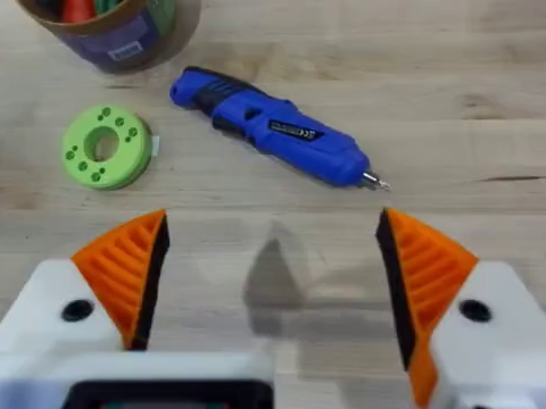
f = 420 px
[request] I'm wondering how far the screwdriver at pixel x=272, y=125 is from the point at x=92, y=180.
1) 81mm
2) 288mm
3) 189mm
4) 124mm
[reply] 3
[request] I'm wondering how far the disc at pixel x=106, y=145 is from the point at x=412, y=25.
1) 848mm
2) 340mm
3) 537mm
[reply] 2
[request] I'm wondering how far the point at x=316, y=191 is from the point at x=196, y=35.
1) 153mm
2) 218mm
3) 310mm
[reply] 2
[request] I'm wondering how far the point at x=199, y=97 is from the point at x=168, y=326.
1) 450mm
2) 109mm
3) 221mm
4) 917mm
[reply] 3
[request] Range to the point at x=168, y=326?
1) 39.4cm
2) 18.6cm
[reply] 1
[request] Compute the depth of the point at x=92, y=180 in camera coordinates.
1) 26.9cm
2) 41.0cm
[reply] 2
